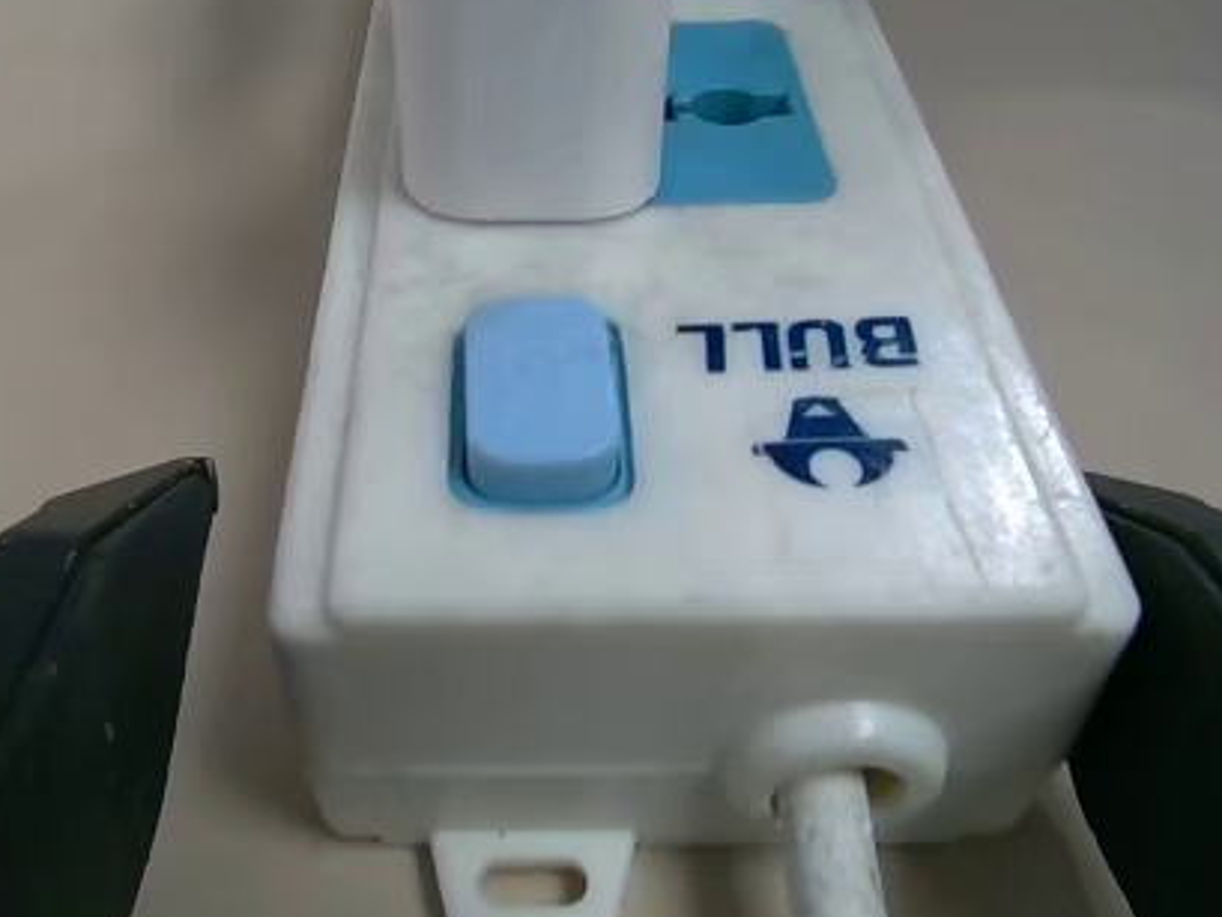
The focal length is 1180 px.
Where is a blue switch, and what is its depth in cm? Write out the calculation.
Position in the image: (536, 368)
Endpoints: (458, 403), (622, 403)
Apparent size = 622 − 458 = 164 px
Actual size ≈ 1.1 cm
Depth = focal length × actual size / apparent size = 1180 × 1.1 / 164 = 7.9 cm
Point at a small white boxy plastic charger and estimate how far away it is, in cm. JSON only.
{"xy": [697, 533], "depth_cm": 7.7}
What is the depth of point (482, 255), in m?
0.10
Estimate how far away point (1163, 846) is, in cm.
7.7
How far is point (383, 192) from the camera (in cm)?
10.9
